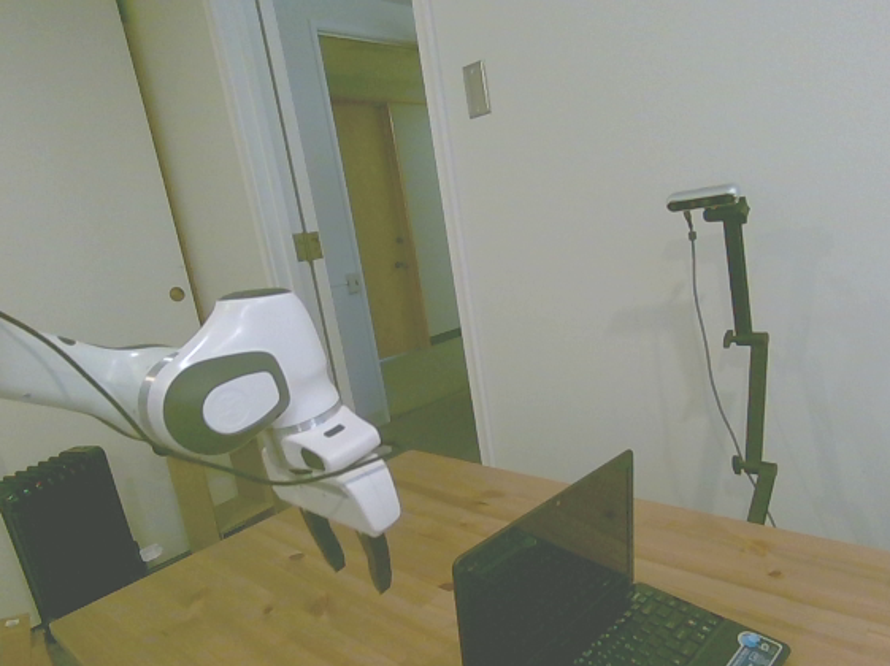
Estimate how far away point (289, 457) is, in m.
0.627
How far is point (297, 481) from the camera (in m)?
0.694
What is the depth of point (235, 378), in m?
0.538
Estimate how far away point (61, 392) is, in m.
0.541
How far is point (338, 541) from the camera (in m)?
0.754
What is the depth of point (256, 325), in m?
0.575
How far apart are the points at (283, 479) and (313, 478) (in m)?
0.068
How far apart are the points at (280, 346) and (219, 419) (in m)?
0.092
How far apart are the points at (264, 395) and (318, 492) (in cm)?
15.5
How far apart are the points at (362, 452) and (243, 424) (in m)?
0.116
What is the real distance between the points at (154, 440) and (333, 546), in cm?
25.8
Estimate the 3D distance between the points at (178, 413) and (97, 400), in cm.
11.3
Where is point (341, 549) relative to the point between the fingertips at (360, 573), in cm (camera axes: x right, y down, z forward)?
-2.9, -2.1, 2.5
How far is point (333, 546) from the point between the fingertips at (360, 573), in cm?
4.8
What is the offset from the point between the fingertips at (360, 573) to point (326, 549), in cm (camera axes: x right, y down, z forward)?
-4.3, -2.6, 0.8
